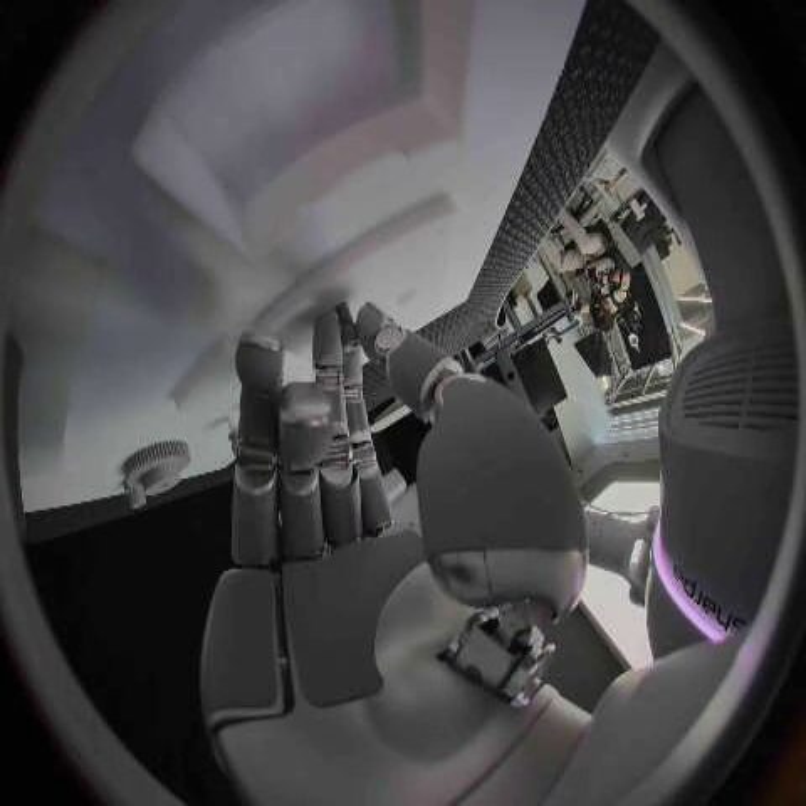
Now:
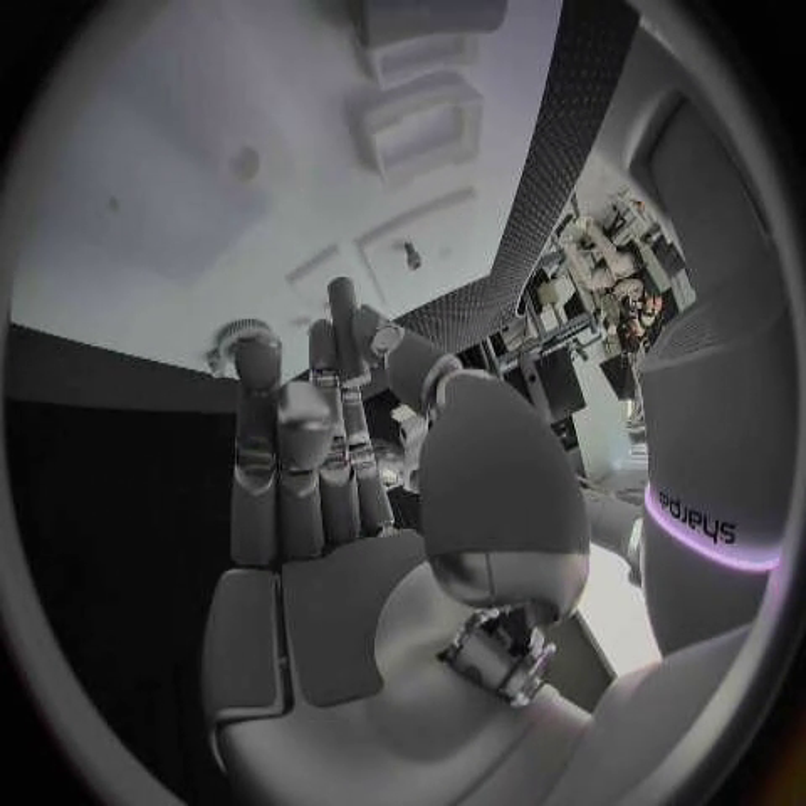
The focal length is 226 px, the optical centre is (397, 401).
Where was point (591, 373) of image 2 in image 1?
[568, 356]
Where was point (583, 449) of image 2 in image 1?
[564, 432]
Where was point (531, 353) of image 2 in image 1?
[508, 349]
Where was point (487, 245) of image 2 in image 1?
[467, 269]
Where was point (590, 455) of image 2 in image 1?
[571, 437]
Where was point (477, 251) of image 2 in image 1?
[454, 278]
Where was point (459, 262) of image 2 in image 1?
[429, 297]
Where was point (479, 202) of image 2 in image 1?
[459, 216]
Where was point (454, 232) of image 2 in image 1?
[420, 266]
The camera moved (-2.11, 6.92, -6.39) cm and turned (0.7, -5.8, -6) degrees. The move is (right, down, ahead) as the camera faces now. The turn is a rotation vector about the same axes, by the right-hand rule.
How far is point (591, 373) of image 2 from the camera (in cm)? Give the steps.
Same point in image 1: (568, 356)
Lens distortion: too large to triangulate
Estimated depth ≈ 242.9 cm
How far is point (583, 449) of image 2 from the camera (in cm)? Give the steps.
Same point in image 1: (564, 432)
Lens distortion: too large to triangulate
Estimated depth ≈ 266.1 cm
